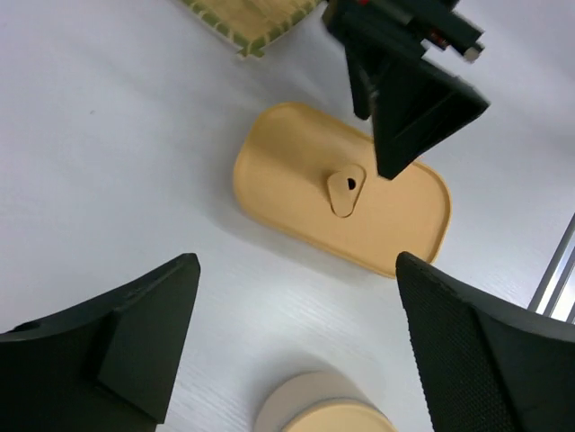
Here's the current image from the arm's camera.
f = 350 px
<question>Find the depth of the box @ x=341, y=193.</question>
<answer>11.4 inches</answer>
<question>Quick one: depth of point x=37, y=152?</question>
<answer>11.5 inches</answer>
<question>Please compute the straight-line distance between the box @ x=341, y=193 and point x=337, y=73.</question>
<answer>5.4 inches</answer>
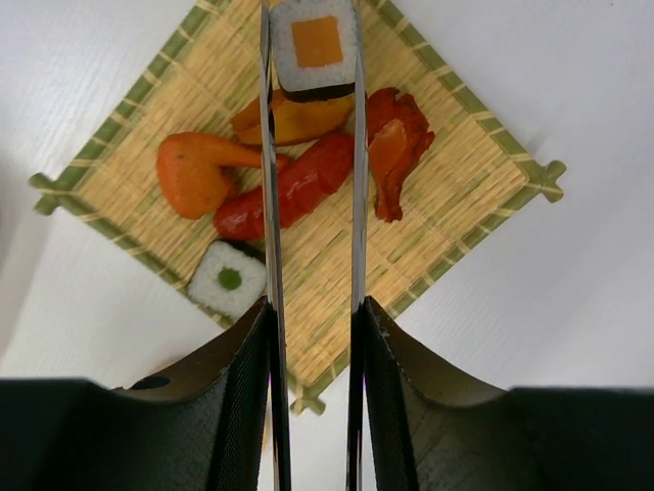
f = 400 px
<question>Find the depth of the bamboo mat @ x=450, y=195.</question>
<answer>9.6 inches</answer>
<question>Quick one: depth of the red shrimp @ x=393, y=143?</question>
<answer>8.4 inches</answer>
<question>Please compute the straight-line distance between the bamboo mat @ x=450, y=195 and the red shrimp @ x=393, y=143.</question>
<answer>2.2 inches</answer>
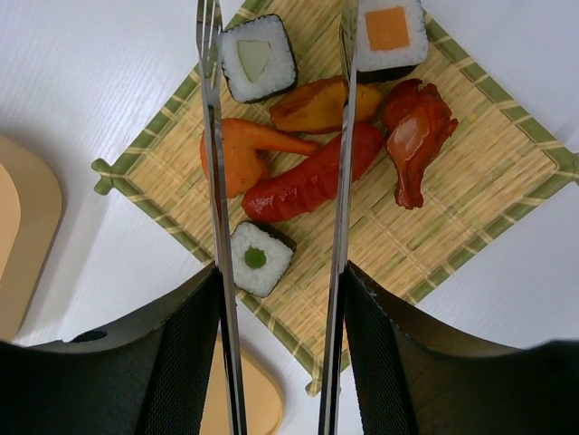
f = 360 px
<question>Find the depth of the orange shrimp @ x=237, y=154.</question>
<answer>8.4 inches</answer>
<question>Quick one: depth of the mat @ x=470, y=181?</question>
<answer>8.5 inches</answer>
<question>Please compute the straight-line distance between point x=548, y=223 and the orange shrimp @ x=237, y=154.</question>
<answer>7.8 inches</answer>
